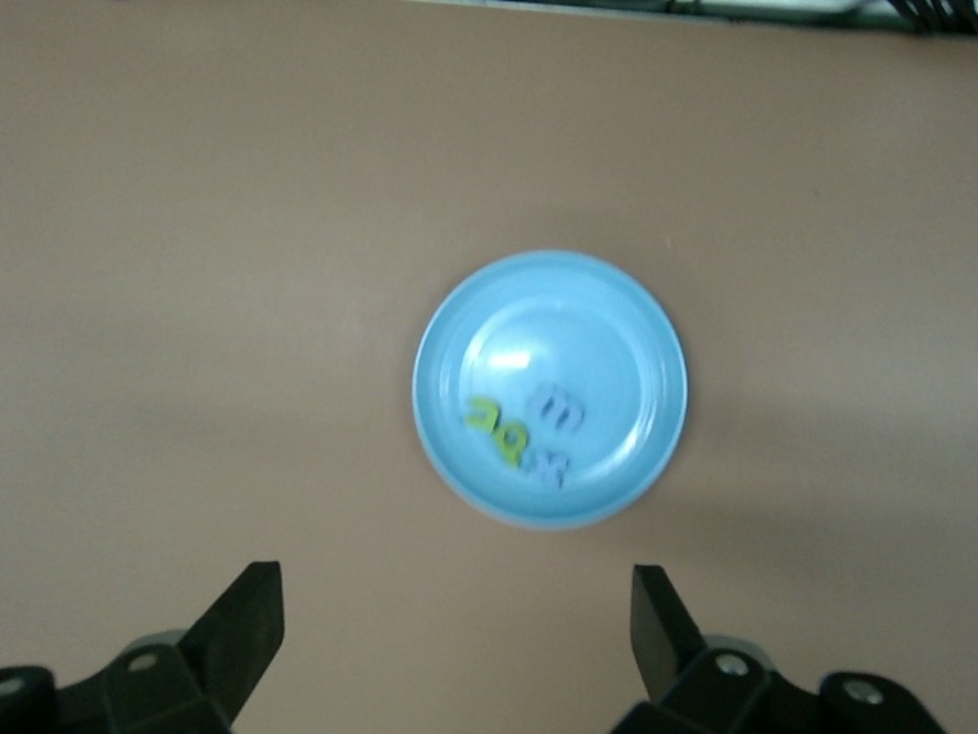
1. What's the camera depth reading for the blue plate in millimetres?
450 mm.
2. What does the blue plate measure across in millimetres?
199 mm.
